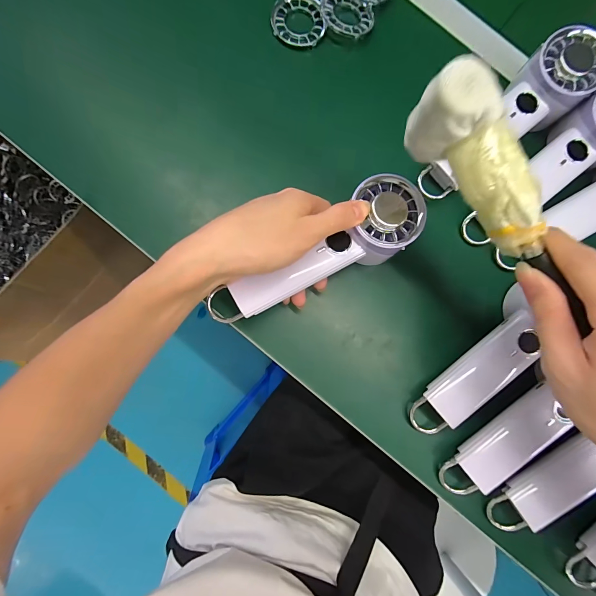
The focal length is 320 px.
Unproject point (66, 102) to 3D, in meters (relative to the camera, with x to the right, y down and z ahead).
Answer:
(-0.341, -0.287, 0.485)

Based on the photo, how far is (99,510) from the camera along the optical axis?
897 mm

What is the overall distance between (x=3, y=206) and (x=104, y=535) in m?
0.95

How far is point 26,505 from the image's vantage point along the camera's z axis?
228 millimetres

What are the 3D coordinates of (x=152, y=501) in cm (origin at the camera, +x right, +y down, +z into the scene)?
(-43.8, 61.5, 95.3)

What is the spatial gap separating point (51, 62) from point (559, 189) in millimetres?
648

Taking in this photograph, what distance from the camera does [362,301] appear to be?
0.33 metres

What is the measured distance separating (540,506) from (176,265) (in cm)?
35.5

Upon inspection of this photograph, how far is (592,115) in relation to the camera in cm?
28.6

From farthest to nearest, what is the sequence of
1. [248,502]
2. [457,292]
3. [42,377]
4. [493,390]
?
[248,502] → [457,292] → [493,390] → [42,377]

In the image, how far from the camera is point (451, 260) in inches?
12.34

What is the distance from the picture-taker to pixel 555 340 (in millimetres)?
187

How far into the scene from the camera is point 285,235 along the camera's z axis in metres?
0.22

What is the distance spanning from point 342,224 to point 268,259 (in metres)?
0.07

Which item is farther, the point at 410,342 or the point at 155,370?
the point at 155,370

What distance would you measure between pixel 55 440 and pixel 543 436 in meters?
0.38

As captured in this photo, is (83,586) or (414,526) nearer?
(414,526)

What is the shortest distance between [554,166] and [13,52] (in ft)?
2.09

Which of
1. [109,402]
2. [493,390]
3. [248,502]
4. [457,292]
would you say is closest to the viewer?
[109,402]

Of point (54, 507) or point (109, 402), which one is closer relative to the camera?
point (109, 402)

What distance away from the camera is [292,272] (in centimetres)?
26.9

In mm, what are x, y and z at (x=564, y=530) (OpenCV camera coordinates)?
(250, 217, 286)

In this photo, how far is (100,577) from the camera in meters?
0.83
